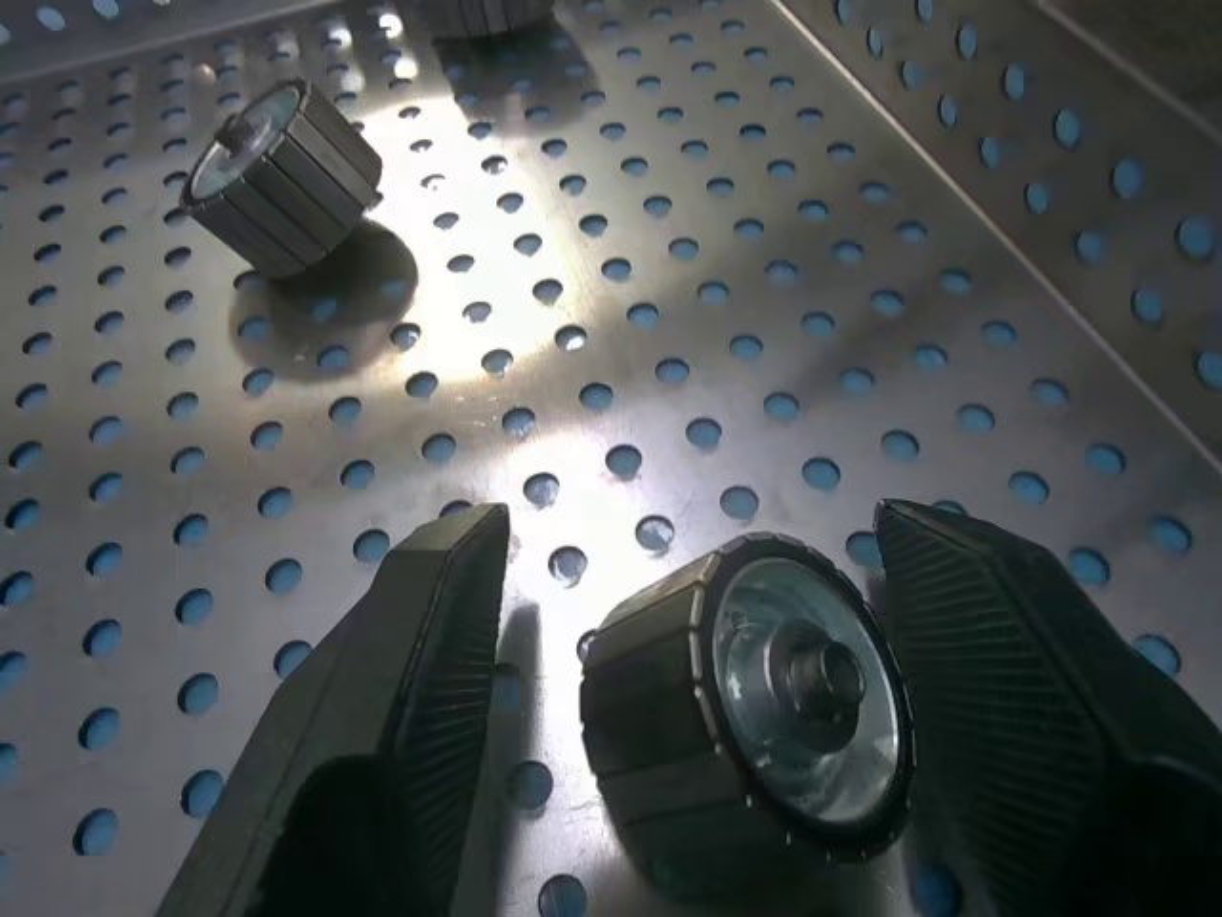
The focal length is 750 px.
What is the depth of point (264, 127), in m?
0.14
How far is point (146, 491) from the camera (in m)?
0.13
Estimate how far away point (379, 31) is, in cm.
20.5
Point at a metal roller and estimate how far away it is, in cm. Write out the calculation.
Location: (281, 186)
Opposite edges: (223, 241), (345, 119)
Size in the image = sqrt((345 - 223)^2 + (241 - 119)^2) = 173 px
Real size: about 3.4 cm
Distance from the camera = focal length * real size / size in the image = 750 * 3.4 / 173 = 14.7 cm
